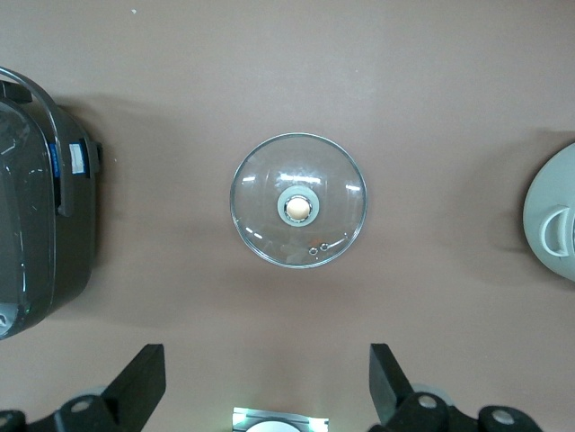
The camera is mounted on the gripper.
Question: lid visible?
Answer: Yes.

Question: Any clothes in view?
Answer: No.

